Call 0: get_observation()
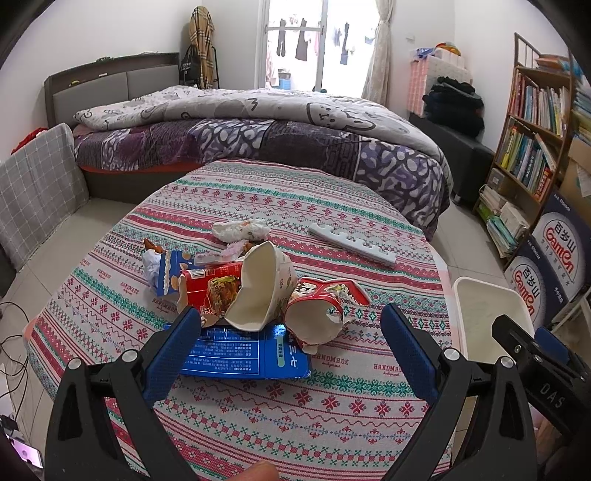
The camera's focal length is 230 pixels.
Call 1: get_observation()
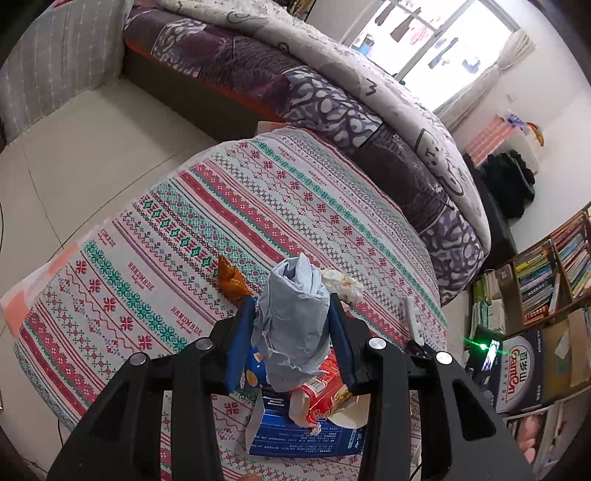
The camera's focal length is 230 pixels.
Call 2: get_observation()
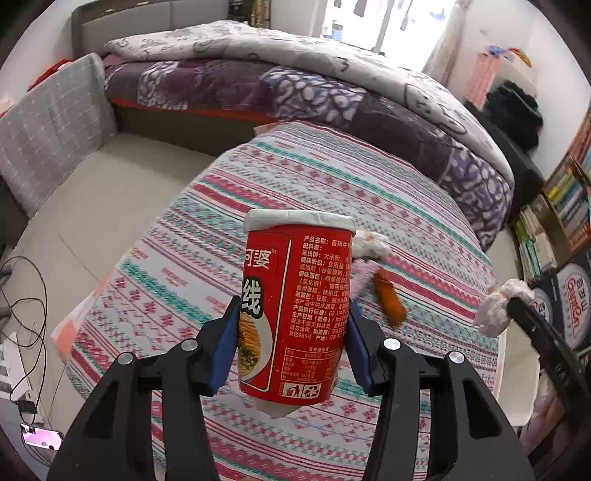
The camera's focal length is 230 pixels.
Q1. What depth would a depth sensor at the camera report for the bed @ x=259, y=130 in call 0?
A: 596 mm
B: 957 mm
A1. A: 596 mm

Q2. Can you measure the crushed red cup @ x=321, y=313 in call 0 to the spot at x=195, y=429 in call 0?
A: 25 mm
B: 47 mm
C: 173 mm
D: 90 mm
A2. C: 173 mm

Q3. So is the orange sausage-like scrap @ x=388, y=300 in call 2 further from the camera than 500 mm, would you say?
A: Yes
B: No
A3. B: No

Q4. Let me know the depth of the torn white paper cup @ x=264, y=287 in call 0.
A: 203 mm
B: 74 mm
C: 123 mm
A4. A: 203 mm

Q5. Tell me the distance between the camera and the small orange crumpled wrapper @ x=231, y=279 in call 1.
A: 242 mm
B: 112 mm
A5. A: 242 mm

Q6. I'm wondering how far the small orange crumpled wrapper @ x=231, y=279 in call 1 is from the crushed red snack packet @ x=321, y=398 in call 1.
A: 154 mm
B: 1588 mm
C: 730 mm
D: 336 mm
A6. A: 154 mm

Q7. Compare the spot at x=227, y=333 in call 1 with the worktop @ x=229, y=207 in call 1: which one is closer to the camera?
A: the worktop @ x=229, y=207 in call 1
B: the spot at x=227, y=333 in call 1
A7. B: the spot at x=227, y=333 in call 1

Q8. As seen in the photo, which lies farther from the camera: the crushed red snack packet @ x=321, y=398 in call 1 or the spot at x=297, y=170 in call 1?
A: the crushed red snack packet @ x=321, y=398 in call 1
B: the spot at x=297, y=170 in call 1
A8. B: the spot at x=297, y=170 in call 1

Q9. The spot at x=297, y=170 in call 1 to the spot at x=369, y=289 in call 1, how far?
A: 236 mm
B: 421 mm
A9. A: 236 mm

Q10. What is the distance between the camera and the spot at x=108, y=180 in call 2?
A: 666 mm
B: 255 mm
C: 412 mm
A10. A: 666 mm

